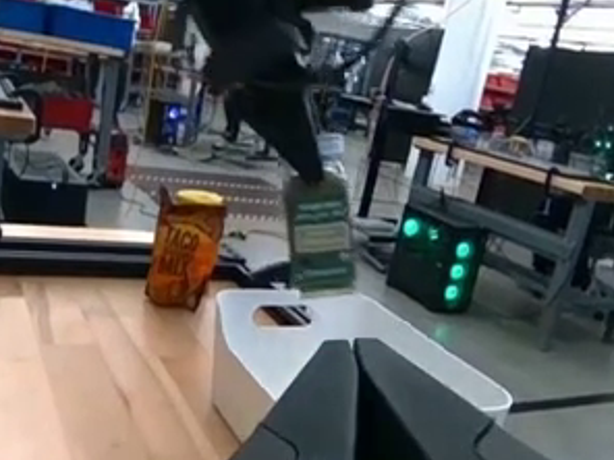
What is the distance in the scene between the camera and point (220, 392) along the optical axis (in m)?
0.487

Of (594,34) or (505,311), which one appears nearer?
(505,311)

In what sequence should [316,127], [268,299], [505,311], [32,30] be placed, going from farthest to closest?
1. [32,30]
2. [505,311]
3. [268,299]
4. [316,127]

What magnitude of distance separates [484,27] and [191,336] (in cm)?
415.5

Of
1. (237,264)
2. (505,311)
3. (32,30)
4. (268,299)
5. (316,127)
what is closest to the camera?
(316,127)

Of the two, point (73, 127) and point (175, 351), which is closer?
point (175, 351)

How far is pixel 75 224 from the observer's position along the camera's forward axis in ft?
7.991

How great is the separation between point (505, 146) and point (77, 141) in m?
3.165

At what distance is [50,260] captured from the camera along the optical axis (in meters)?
0.703

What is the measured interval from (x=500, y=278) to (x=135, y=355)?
13.973 feet

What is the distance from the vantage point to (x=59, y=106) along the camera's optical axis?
4.932 meters

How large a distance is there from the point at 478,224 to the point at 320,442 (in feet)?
11.938

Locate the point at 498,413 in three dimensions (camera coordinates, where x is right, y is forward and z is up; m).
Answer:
(0.116, 0.412, -0.112)

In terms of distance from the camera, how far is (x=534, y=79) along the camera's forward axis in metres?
4.149

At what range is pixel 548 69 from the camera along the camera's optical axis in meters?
3.994

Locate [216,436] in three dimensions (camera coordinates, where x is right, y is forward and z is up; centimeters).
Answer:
(-6.3, 46.3, -14.4)

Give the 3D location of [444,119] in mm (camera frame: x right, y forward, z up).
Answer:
(796, 4010, 641)

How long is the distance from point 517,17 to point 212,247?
16.724ft

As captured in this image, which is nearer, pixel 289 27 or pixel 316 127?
pixel 289 27

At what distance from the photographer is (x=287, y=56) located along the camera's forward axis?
373 mm

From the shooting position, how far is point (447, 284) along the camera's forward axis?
361.7cm

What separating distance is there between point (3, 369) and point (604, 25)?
4.855 meters

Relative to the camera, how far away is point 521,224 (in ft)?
11.550
